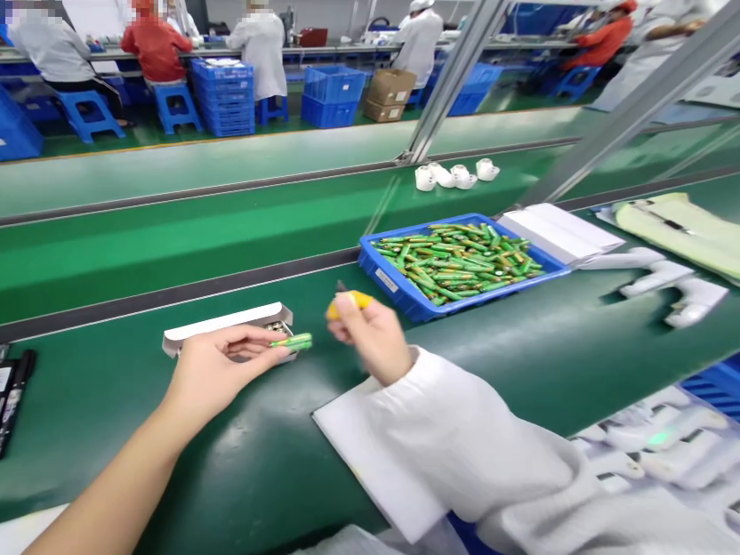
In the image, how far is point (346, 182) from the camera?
801 millimetres

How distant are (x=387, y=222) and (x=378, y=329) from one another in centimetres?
56.3

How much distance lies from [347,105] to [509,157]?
2.611 m

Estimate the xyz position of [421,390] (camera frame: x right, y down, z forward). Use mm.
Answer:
(39, 127, 274)

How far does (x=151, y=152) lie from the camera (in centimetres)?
61.2

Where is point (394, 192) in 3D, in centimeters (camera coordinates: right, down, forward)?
(6.9, -34.5, 89.7)

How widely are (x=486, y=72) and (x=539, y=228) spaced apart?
169.32 inches

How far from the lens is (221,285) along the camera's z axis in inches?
15.33

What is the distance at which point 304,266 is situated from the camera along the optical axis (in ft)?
1.515

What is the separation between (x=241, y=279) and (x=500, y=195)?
2.592ft

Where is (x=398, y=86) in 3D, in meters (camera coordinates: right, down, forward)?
(0.305, -2.748, 3.105)

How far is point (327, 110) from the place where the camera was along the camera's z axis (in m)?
2.747

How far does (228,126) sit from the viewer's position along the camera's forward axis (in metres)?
2.350

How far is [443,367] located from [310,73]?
3476 millimetres

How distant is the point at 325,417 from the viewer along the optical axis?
1.010ft

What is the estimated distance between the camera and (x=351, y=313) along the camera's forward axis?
281 mm

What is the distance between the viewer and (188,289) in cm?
36.3
